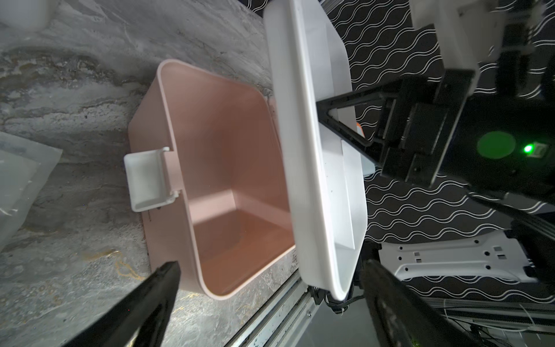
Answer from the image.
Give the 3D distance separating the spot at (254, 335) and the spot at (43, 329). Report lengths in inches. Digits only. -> 9.7
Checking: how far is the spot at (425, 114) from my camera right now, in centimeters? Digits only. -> 13.9
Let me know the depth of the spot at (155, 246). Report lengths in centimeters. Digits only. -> 21.1
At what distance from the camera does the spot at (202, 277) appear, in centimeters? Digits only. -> 15.0
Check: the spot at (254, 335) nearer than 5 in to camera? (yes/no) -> No.
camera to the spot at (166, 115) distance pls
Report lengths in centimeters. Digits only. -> 16.7
